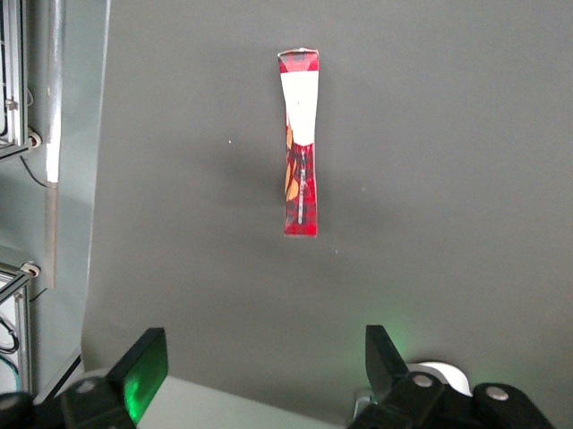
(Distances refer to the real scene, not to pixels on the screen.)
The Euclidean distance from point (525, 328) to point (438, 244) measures 0.241 metres.
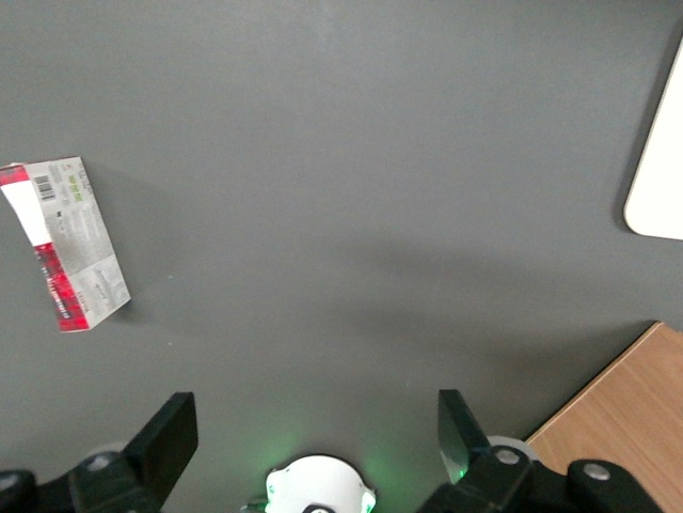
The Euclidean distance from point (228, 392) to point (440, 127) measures 0.509 metres.
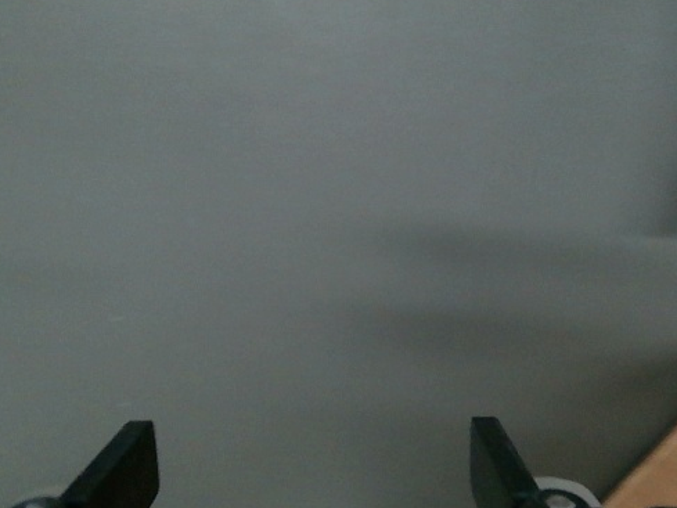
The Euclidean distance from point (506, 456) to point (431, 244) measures 0.436 metres.
